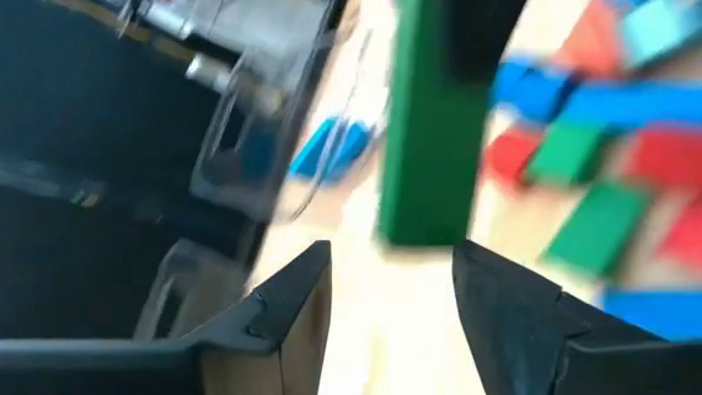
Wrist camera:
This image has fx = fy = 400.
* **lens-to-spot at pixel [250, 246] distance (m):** 0.500
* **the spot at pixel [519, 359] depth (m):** 0.070
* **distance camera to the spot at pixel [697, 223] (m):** 0.180
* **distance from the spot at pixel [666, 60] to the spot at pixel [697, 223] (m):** 0.094
